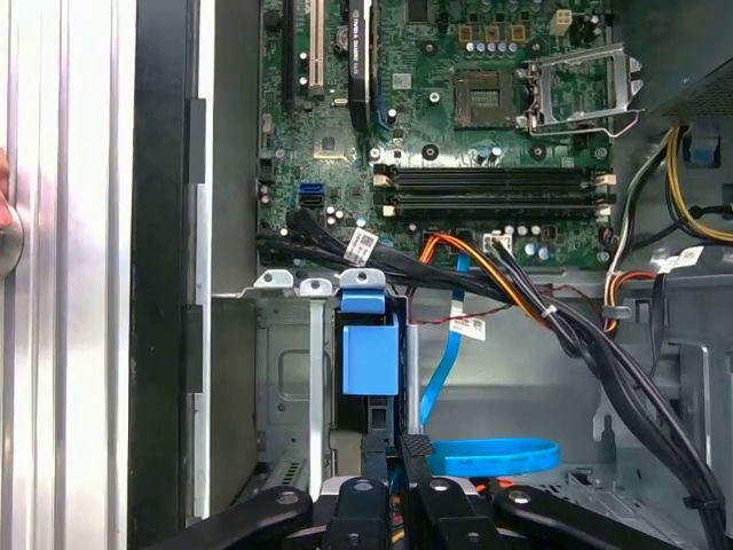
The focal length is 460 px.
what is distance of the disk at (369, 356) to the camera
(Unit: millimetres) 172mm
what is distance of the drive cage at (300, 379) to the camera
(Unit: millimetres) 327mm
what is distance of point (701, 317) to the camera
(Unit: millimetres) 225mm
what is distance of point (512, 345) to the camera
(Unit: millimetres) 327mm
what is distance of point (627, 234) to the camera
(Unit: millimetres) 306mm
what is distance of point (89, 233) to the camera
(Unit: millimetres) 339mm
